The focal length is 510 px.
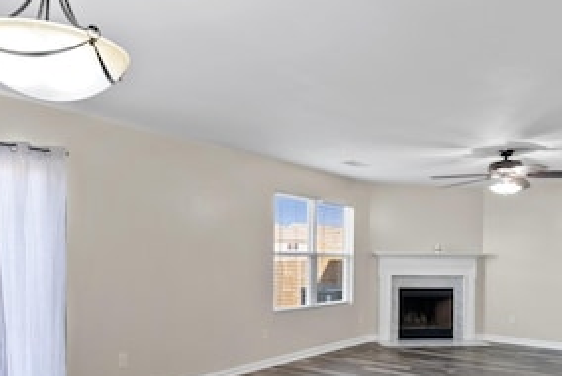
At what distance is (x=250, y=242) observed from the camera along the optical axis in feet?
19.2

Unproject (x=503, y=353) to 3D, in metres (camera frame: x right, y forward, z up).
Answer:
(3.10, 6.81, -2.32)

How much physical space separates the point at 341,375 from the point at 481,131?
297cm

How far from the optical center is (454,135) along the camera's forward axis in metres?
4.78

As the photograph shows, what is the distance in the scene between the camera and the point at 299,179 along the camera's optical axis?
6669mm

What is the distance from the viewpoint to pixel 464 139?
4.91m

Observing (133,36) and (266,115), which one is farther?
(266,115)

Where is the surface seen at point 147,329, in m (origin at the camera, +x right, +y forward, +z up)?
(-1.24, 4.67, -1.34)

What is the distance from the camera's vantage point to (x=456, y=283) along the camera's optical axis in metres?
7.90

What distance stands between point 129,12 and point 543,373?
18.6 ft

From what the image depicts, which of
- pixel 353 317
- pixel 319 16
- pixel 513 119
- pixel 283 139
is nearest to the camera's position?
pixel 319 16

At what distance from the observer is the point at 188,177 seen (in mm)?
5215

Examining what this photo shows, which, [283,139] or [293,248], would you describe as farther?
[293,248]

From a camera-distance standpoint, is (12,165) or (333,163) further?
(333,163)

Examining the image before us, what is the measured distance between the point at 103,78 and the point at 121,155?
300 centimetres

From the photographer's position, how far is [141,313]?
465 cm

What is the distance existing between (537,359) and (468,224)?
234 cm

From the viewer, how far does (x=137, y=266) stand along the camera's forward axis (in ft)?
15.3

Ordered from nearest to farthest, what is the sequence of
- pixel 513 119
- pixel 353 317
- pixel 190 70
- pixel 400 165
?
1. pixel 190 70
2. pixel 513 119
3. pixel 400 165
4. pixel 353 317

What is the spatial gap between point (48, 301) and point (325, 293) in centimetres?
412

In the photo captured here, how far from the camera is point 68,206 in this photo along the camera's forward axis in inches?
166

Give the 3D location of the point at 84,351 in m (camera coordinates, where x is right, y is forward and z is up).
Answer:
(-1.64, 4.19, -1.38)

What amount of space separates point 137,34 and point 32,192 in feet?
5.85
